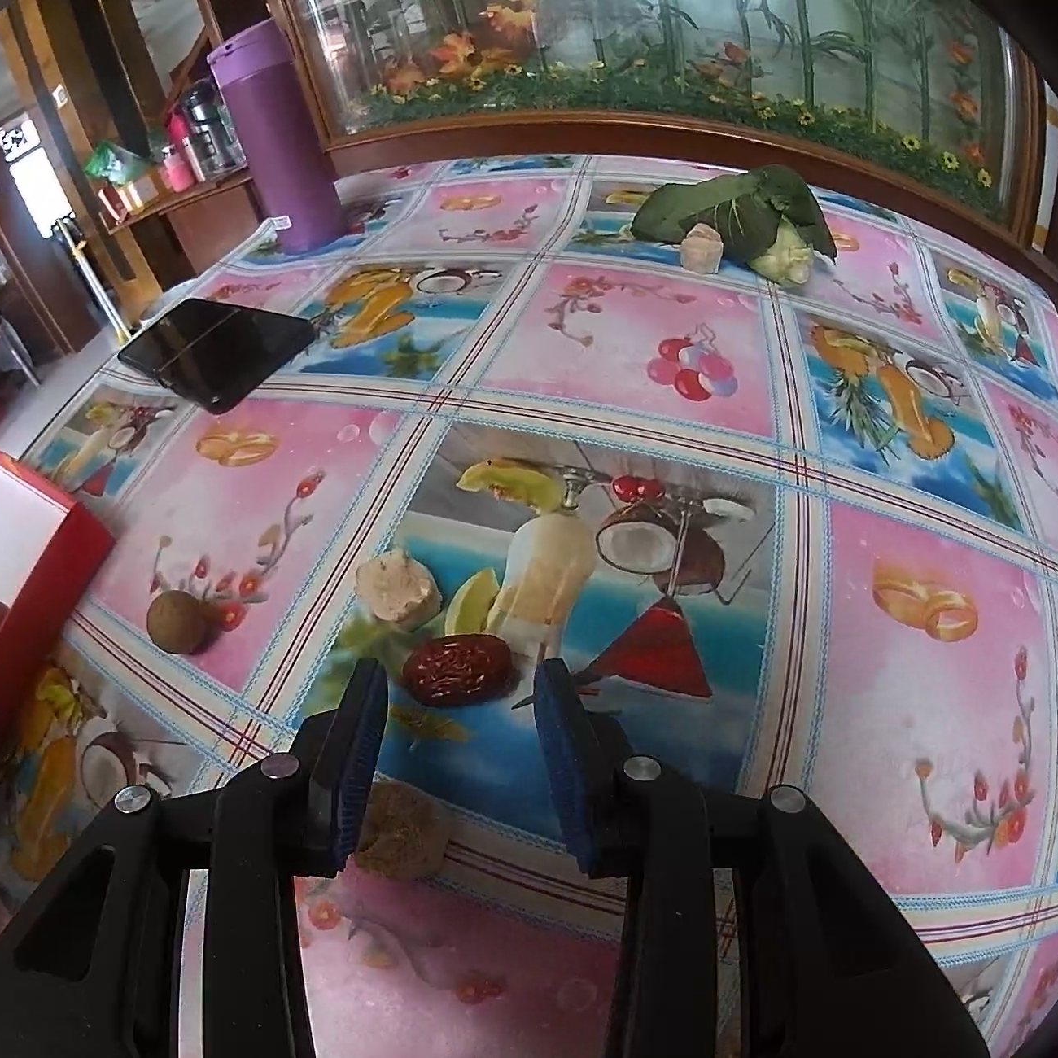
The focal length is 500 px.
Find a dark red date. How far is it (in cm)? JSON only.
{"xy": [451, 670], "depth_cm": 12.3}
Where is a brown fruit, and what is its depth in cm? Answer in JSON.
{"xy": [180, 622], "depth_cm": 14.7}
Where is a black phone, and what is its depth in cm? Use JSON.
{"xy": [207, 351], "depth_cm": 26.2}
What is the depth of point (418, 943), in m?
0.096
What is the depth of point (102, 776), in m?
0.133
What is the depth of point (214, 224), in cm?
117.8
